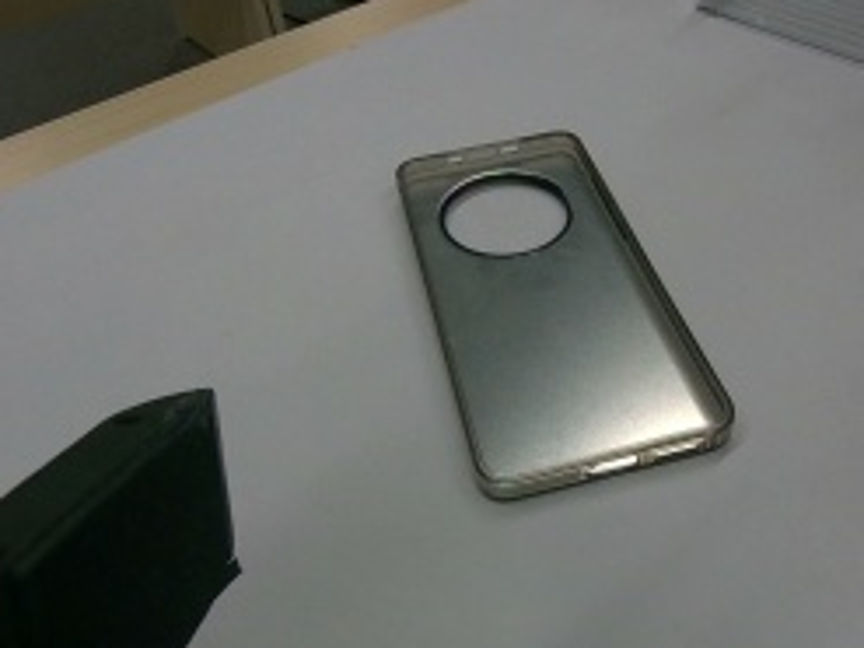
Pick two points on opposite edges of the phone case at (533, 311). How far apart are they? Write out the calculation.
Actual size ~ 8.5 cm
Opposite edges: (438, 338), (660, 276)
Apparent size = sqrt((660 - 438)**2 + (338 - 276)**2) = 230 px
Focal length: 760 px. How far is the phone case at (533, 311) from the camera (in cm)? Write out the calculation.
Depth = focal length * actual size / apparent size = 760 * 8.5 / 230 = 28.1 cm
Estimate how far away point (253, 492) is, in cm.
22.4
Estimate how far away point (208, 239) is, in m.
0.31
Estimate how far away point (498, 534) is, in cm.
21.2
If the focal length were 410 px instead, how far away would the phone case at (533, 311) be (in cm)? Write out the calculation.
Depth = focal length * actual size / apparent size = 410 * 8.5 / 230 = 15.2 cm
